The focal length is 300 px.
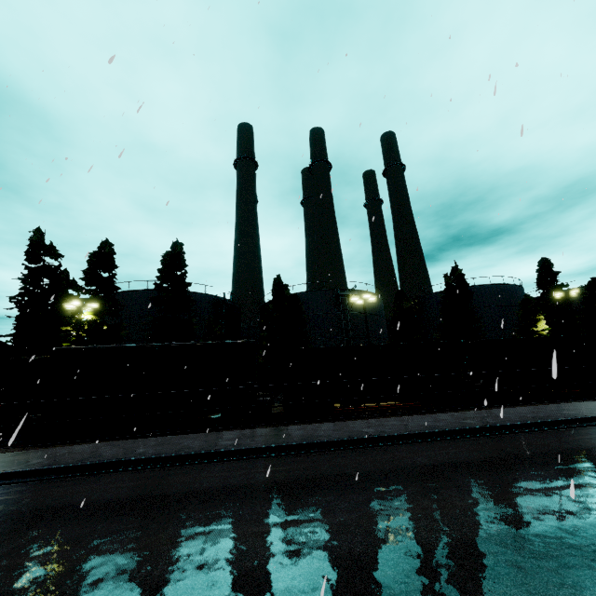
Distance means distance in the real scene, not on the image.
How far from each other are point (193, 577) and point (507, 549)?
4092 mm

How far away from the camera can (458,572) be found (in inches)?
140

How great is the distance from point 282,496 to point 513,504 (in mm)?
4329

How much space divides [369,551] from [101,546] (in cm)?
418

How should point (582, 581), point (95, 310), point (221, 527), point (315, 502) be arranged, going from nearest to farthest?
point (582, 581)
point (221, 527)
point (315, 502)
point (95, 310)

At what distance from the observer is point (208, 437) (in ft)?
44.8

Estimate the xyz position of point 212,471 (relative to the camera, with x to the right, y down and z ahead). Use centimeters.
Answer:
(-250, 509, 873)

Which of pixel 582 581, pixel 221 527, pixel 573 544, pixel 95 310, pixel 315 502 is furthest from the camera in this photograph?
pixel 95 310

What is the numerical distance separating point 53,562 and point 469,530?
6.15 m

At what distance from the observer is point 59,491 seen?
782 cm

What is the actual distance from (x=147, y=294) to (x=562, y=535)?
115ft

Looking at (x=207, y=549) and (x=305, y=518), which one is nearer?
(x=207, y=549)

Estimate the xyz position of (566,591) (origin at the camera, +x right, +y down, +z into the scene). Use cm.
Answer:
(282, 308, 312)

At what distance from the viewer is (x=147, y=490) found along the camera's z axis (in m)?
7.39

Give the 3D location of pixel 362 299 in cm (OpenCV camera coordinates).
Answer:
(619, 13, 2850)

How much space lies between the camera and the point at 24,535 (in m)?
5.27

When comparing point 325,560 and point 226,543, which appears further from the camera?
point 226,543

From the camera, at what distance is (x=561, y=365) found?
20641 millimetres

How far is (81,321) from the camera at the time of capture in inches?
1013

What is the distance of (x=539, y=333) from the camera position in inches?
1316

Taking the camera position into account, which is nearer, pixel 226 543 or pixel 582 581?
pixel 582 581

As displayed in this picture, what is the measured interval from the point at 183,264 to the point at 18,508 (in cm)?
2493

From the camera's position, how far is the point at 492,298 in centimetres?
3969
